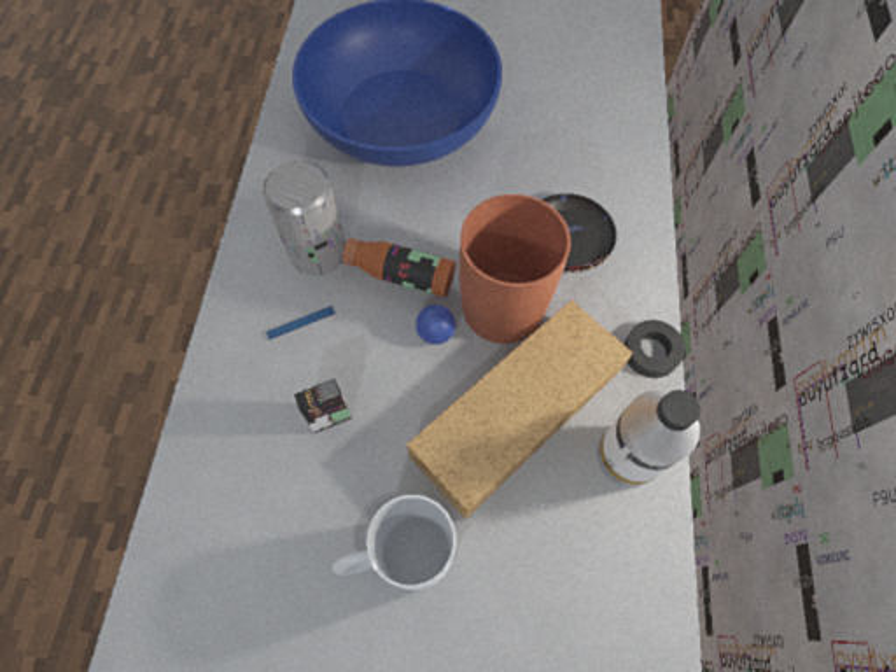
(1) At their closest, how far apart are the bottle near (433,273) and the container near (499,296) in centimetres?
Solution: 1.5
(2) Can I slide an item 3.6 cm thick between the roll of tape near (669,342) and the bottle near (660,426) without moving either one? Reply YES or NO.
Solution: YES.
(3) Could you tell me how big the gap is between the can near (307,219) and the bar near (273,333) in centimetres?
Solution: 4.1
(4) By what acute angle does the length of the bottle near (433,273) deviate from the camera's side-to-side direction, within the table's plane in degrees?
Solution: 18
